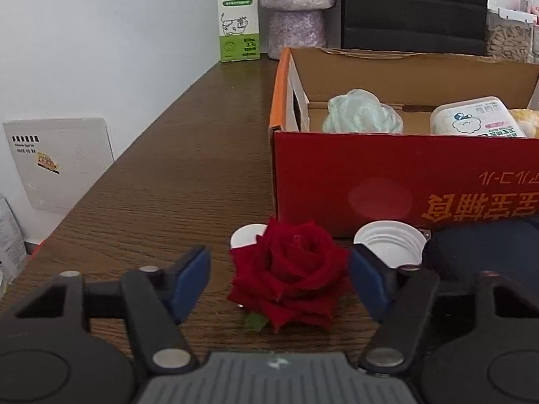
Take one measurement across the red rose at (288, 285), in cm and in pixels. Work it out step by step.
True span ≈ 4.5 cm
Endpoints: (287, 322), (292, 225)
Span in the image = √((292 − 287)² + (322 − 225)²) = 97 px
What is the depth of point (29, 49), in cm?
78.2
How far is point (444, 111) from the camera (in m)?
0.245
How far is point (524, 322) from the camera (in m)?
0.061
